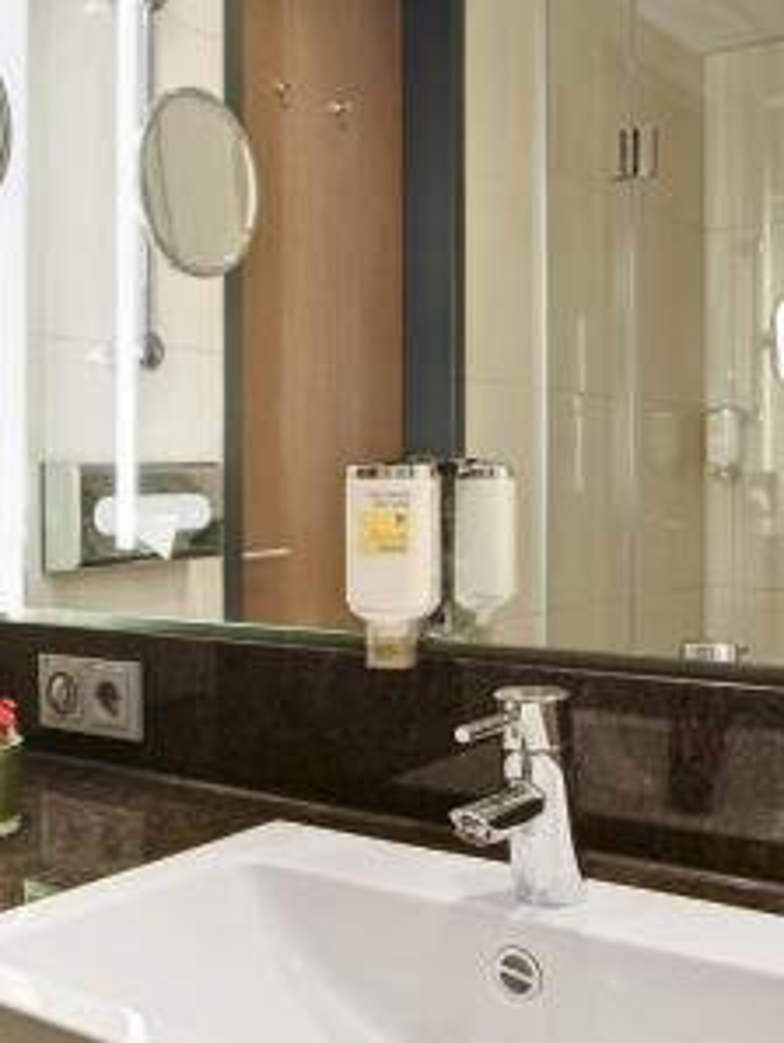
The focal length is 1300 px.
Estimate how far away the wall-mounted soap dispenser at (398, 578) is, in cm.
114.5
